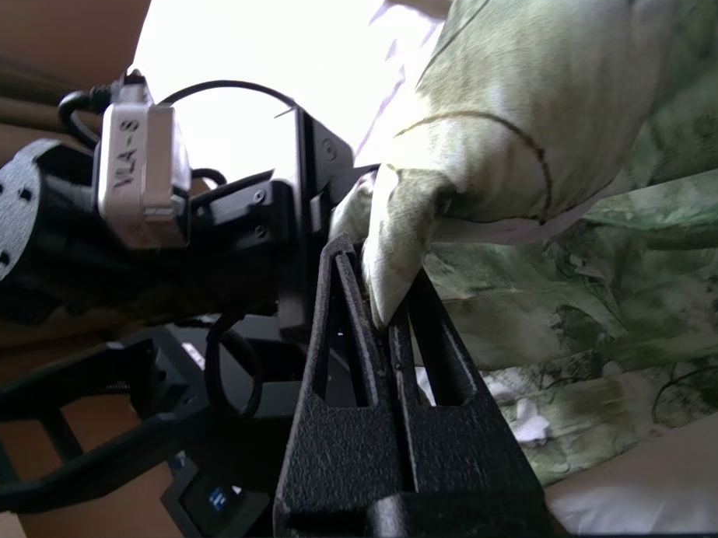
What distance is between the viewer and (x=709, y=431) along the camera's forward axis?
40.7 cm

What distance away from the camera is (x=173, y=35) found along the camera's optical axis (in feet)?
2.41

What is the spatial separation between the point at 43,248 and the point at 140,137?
0.07 meters

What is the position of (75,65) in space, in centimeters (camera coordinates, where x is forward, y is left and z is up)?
(155.1, 92.2, 65.9)

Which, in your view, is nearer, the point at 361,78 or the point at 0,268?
the point at 0,268

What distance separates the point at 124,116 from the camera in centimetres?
16.8

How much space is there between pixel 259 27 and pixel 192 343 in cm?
44.9

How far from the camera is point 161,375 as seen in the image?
0.38 meters

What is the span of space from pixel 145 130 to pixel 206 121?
1.907 feet

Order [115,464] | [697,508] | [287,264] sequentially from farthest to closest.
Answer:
[697,508] → [115,464] → [287,264]

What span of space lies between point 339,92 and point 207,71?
24.1 cm

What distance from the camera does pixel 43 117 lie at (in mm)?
1527

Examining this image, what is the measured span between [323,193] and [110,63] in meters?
1.72

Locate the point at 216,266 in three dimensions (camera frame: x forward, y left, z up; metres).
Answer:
(0.231, 0.068, 0.001)

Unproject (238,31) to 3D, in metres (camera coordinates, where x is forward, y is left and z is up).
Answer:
(0.663, 0.165, 0.322)

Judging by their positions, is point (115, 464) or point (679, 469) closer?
point (115, 464)

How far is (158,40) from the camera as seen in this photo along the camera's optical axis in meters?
0.75

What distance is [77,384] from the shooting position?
0.36 metres

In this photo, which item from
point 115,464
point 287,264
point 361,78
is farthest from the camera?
point 361,78

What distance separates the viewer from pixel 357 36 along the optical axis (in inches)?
22.30

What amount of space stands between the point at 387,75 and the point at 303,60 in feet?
0.41

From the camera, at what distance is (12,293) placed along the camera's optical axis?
0.654 feet

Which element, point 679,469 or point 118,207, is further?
point 679,469
